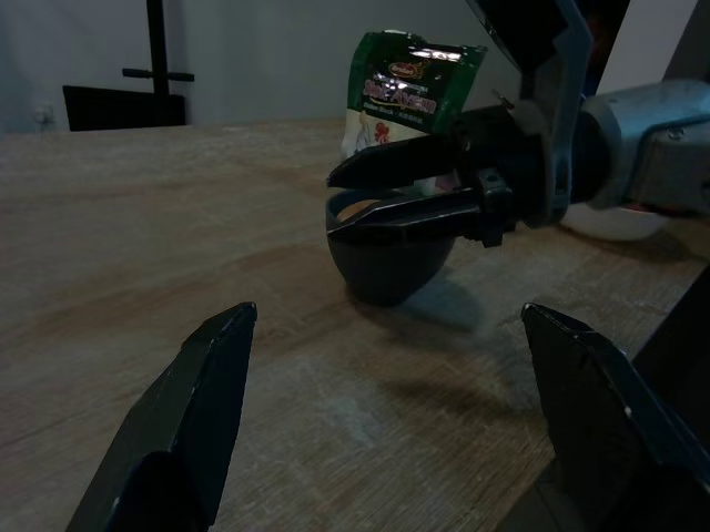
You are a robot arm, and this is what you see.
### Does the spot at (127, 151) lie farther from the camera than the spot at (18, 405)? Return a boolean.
true

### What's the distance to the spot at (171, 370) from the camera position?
The spot at (171, 370) sits 7.8 centimetres from the camera.

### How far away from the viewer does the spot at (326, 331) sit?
Measured from the camera, the spot at (326, 331) is 29.6 centimetres away.

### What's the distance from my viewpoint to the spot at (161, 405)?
By my estimate, the spot at (161, 405) is 7.0 centimetres from the camera.

